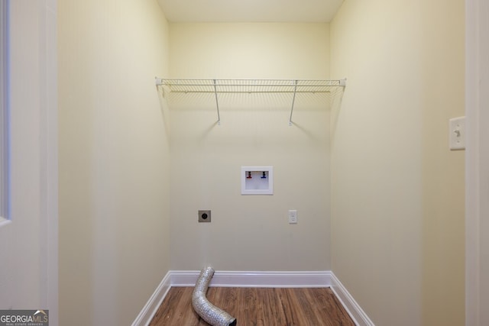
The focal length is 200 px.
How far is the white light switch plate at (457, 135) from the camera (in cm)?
75.5
